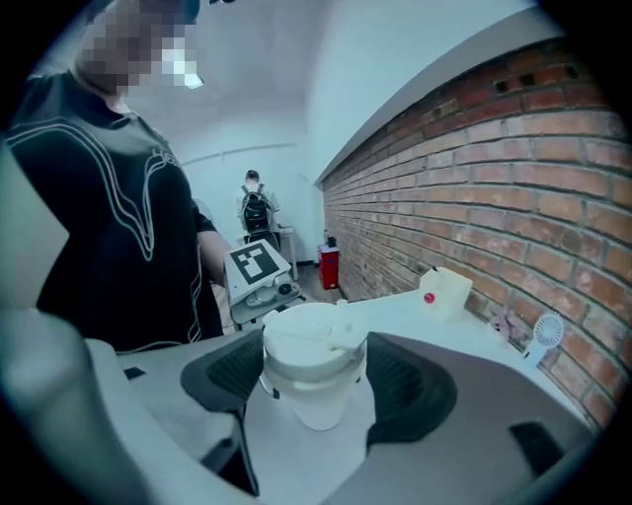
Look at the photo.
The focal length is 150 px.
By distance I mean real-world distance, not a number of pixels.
The Euclidean distance from the point at (306, 197) to the point at (223, 156) measures 1.49m.
Looking through the camera, the point at (306, 197) is about 2.23m away.
In this image, the depth of the point at (203, 160) is roughly 1.79m.
